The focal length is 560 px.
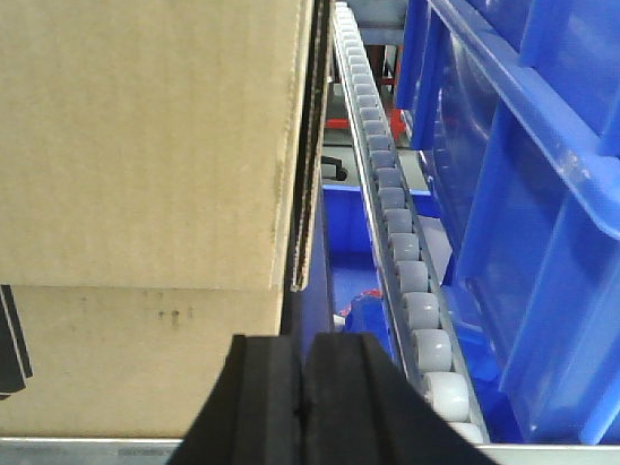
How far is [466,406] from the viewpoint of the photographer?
35.0cm

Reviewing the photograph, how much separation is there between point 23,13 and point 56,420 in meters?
0.196

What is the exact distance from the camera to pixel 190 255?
0.660 ft

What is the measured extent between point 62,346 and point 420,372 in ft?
0.762

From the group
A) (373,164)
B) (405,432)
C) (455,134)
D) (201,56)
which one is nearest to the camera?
(405,432)

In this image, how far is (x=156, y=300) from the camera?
0.224 m

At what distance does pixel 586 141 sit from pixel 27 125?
227 millimetres

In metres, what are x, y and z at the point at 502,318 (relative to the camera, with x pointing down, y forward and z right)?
(0.056, 0.366, 0.125)

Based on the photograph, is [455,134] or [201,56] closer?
[201,56]

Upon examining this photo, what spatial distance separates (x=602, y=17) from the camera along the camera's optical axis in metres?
0.254

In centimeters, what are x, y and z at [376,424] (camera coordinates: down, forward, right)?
(2.9, 8.3, 1.0)

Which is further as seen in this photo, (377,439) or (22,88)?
(22,88)

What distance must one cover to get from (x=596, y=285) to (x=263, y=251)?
0.516 feet

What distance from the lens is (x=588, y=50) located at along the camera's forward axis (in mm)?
265

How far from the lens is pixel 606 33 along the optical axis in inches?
9.88

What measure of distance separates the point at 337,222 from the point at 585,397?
3.079ft

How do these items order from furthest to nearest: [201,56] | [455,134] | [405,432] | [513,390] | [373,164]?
[373,164] → [455,134] → [513,390] → [201,56] → [405,432]

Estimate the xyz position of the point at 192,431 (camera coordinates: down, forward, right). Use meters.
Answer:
(0.029, 0.081, -0.017)

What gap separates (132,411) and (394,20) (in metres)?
0.925

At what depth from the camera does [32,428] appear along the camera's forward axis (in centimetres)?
27.0

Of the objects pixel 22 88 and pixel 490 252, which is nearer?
pixel 22 88

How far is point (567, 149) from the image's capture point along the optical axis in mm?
251

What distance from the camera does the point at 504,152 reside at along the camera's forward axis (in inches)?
13.95
